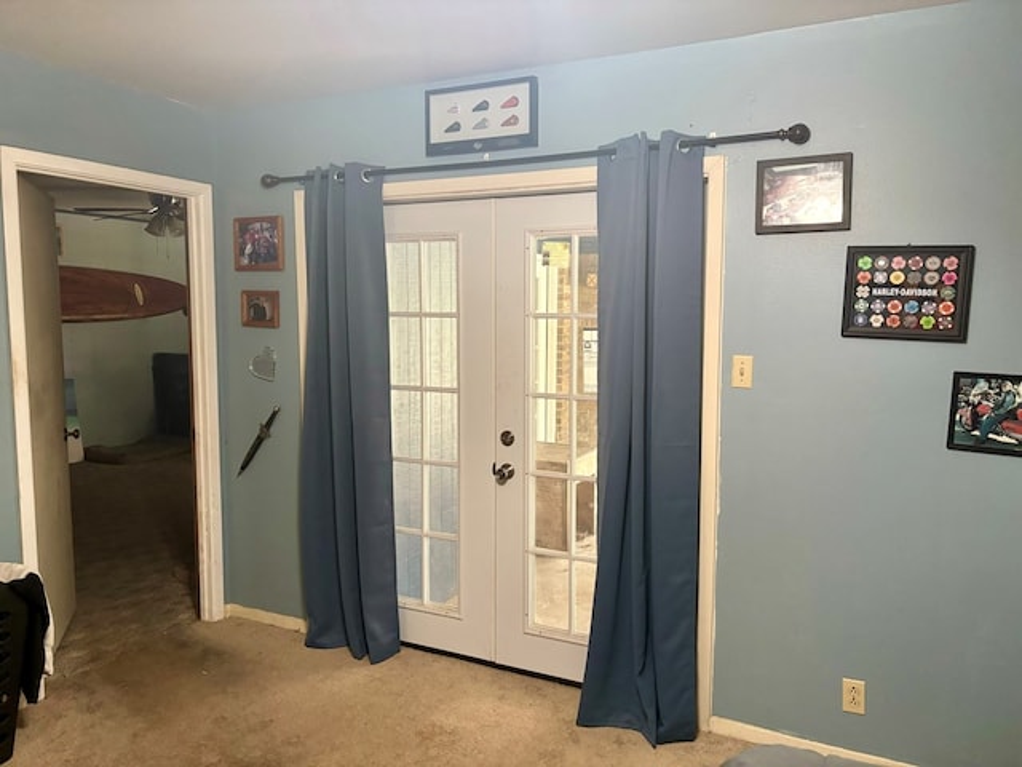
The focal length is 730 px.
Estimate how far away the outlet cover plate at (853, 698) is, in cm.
237.7
